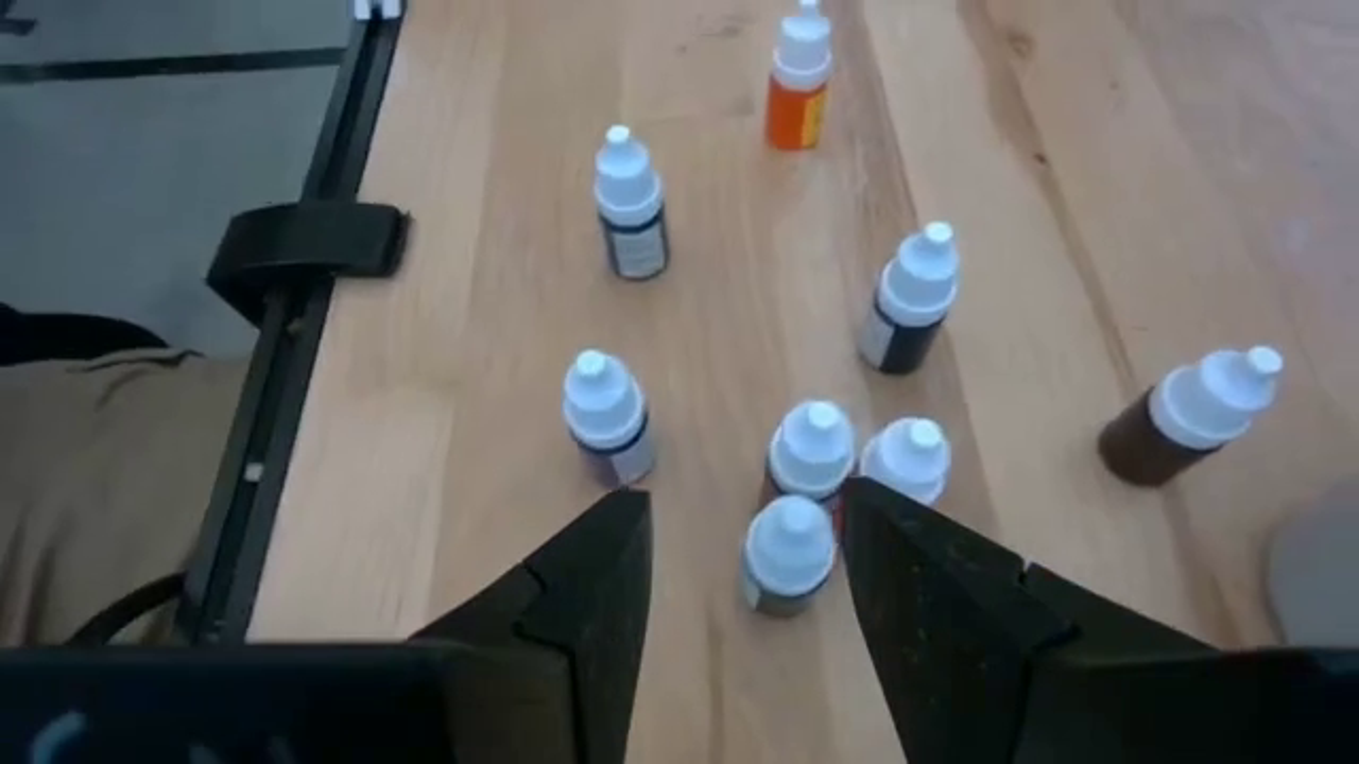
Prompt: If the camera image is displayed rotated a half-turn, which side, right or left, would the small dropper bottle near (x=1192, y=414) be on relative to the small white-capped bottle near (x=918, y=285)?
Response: left

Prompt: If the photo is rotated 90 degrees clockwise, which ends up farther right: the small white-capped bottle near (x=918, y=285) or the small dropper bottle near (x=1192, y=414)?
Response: the small white-capped bottle

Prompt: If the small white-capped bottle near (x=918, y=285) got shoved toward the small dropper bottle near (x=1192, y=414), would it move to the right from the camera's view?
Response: yes

